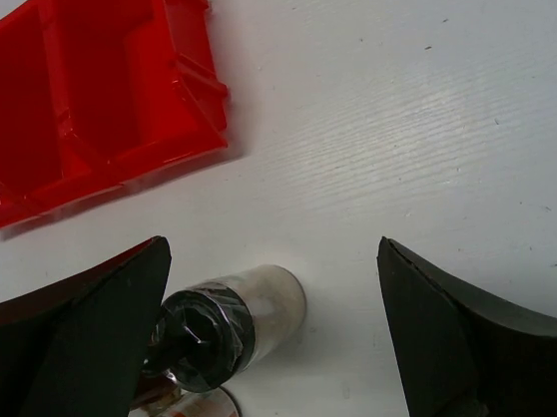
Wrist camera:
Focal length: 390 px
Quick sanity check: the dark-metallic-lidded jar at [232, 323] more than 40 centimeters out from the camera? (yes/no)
no
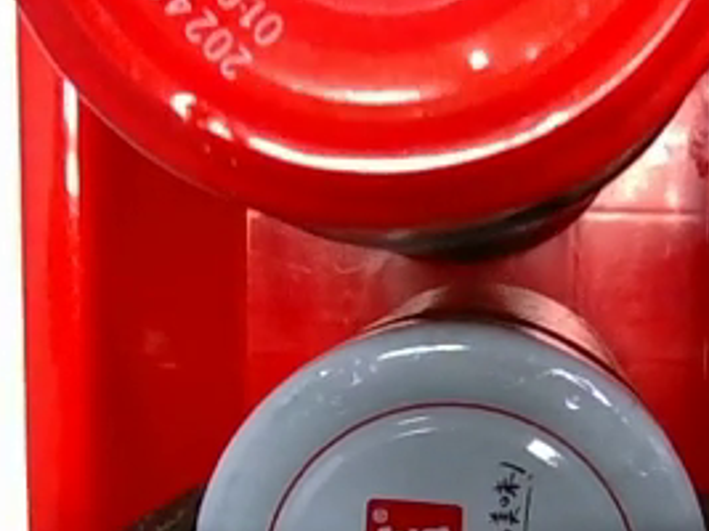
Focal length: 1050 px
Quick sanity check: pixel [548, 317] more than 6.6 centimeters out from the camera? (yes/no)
yes
